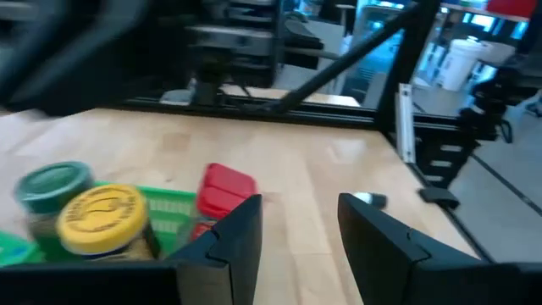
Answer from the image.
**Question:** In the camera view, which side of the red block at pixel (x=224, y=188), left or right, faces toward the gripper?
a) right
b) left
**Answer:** a

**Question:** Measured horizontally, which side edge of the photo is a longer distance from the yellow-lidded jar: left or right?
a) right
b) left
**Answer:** a

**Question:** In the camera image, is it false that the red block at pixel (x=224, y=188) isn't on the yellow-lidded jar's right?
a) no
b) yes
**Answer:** b

